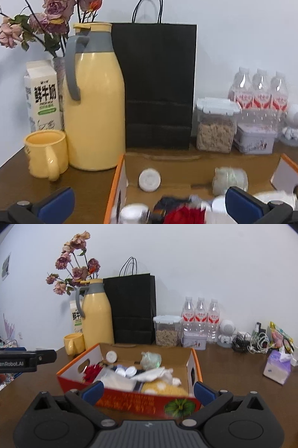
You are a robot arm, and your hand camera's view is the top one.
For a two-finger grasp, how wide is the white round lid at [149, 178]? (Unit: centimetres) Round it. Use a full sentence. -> The white round lid at [149, 178] has a width of 4 cm.
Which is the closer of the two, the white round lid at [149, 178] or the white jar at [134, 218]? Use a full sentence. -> Depth-wise, of the white round lid at [149, 178] and the white jar at [134, 218], the nearer is the white jar.
